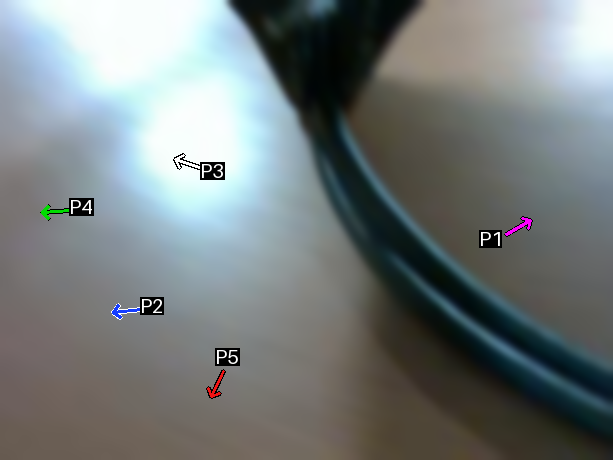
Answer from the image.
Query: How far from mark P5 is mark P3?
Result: roughly 2.1 inches
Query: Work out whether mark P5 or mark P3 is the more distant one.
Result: mark P3
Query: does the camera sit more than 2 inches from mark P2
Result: yes
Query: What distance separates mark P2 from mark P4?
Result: roughly 1.3 inches
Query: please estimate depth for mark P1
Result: roughly 3.0 inches
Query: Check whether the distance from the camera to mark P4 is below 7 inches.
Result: yes
